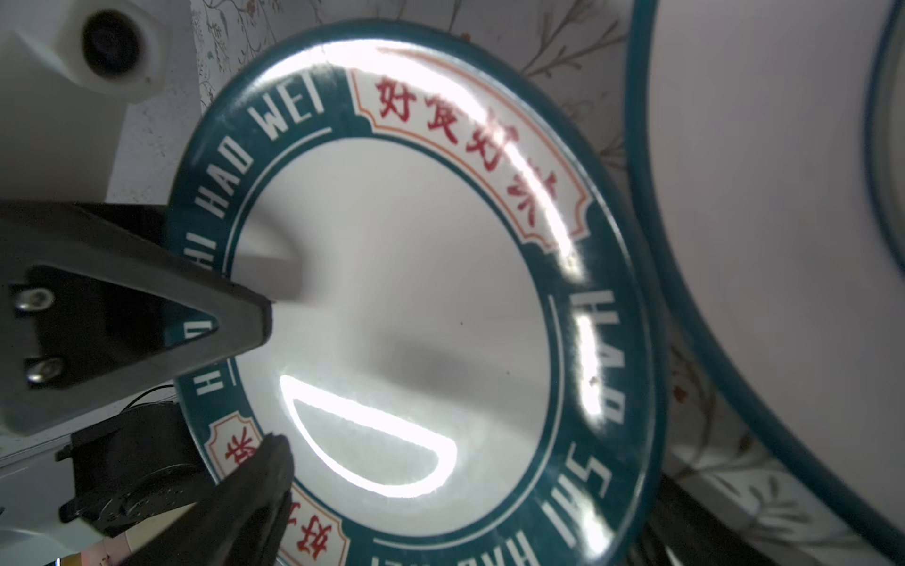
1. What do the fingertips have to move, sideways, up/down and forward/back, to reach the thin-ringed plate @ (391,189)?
left by 17 millimetres; up by 65 millimetres; forward by 37 millimetres
